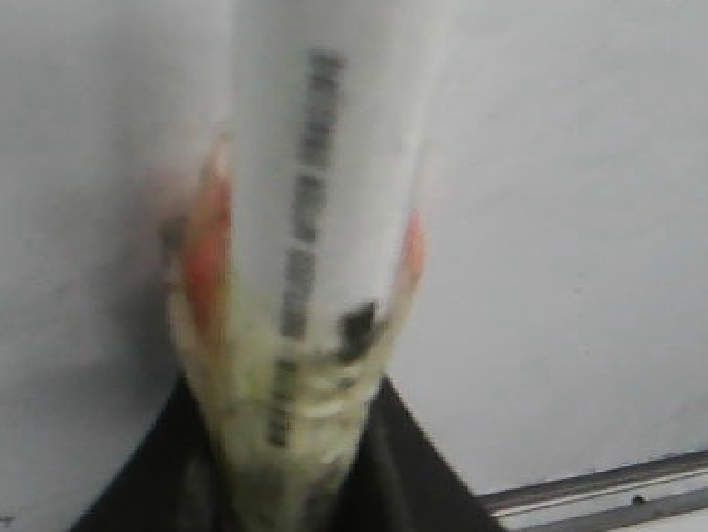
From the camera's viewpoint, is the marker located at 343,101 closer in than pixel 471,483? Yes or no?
yes
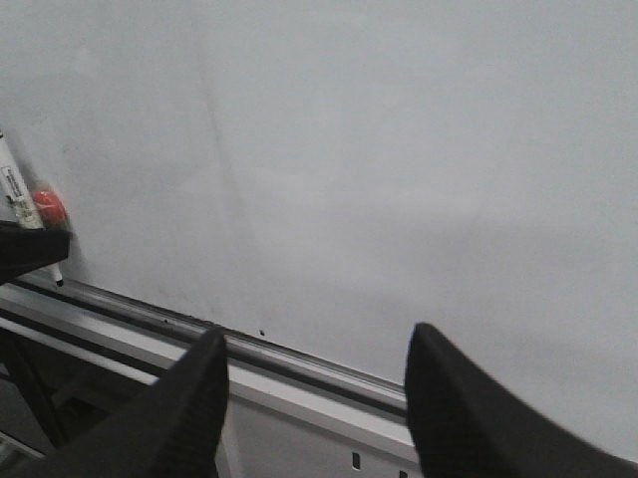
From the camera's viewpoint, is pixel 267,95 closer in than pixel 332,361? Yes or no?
yes
